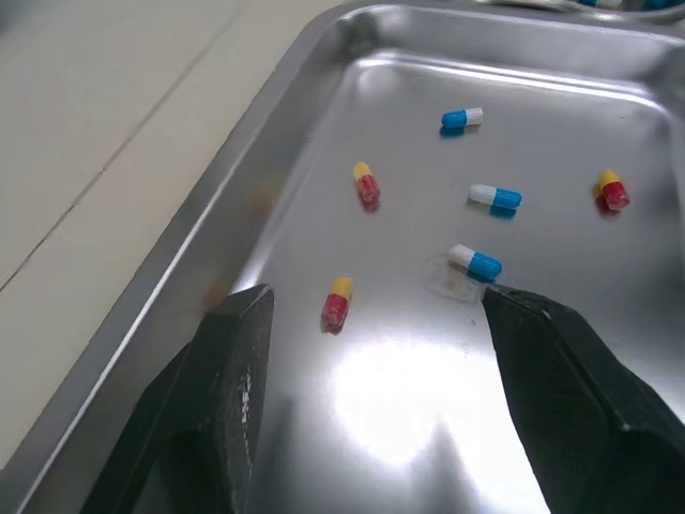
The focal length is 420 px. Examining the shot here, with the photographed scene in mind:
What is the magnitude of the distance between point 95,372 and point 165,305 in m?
0.028

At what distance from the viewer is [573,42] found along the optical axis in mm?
214

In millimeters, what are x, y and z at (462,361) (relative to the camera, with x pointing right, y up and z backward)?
(40, -35, -143)

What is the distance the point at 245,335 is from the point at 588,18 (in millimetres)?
236

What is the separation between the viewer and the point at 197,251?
149 millimetres

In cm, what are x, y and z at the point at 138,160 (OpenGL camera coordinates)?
(-10.7, 5.0, -21.6)

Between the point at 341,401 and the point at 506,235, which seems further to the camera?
the point at 506,235

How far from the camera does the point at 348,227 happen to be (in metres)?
0.179

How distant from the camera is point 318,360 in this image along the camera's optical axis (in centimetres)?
14.6

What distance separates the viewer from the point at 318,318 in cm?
15.5

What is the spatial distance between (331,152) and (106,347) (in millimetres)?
131

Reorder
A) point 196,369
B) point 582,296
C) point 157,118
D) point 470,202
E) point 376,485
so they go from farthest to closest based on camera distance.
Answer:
point 157,118 > point 470,202 > point 582,296 > point 376,485 > point 196,369

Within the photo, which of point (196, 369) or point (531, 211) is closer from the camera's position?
point (196, 369)

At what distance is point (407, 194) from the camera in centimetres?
18.8

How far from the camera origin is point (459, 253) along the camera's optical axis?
160 millimetres

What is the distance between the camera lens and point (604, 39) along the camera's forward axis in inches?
8.16

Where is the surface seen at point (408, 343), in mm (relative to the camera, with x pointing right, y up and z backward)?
(22, -30, -148)

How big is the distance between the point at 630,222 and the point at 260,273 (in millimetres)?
152

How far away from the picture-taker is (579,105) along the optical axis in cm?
21.4

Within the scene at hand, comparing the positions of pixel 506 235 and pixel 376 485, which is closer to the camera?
pixel 376 485

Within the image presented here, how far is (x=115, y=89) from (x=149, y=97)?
0.090ft

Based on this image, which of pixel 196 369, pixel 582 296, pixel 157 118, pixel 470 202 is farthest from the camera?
pixel 157 118

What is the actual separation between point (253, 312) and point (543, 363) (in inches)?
2.14
